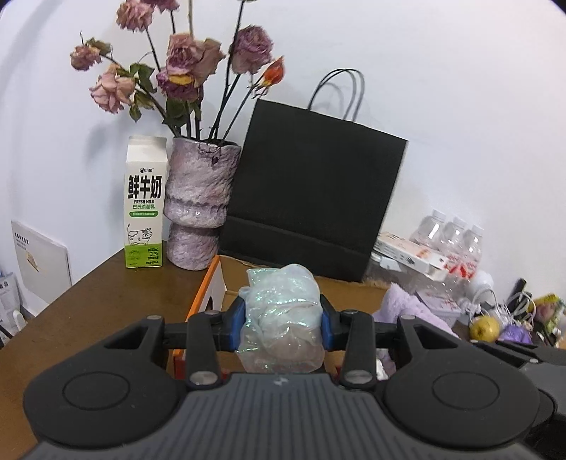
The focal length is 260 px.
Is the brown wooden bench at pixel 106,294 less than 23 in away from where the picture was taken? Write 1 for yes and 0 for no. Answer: 1
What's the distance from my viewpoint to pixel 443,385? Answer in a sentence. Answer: It's roughly 1.9 in from the lens.
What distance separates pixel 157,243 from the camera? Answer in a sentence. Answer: The camera is 17.4 in from pixel 157,243.
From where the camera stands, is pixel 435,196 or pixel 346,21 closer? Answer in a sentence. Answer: That would be pixel 346,21.
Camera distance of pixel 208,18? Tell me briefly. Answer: Roughly 16.1 in from the viewpoint.
